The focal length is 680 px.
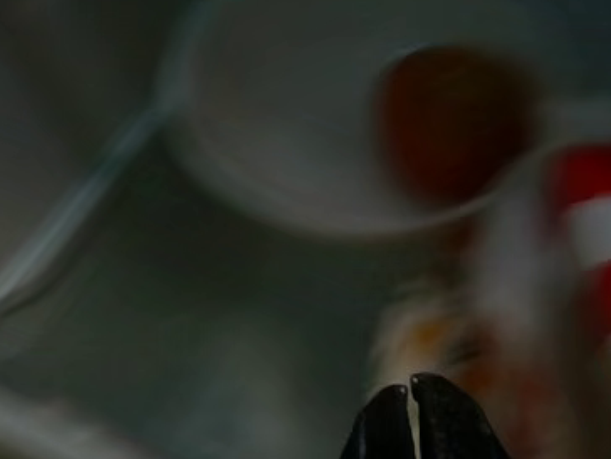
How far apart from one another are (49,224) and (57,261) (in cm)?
1.6

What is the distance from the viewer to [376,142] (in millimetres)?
286

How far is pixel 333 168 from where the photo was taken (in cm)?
28.0

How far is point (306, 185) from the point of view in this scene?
0.896ft

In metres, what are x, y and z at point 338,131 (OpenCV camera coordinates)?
(0.014, -0.041, 0.292)

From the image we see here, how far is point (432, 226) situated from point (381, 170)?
3.8cm

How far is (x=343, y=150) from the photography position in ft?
0.942

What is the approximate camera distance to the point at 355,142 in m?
0.289

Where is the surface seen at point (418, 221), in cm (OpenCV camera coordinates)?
(4.3, -0.3, 25.5)

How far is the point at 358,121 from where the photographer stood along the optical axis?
0.963 feet

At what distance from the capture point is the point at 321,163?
283 mm

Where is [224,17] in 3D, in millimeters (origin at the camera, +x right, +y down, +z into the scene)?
(-33, -88, 298)

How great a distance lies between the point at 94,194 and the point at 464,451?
256mm

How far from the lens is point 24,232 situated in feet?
0.955

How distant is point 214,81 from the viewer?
0.290 meters
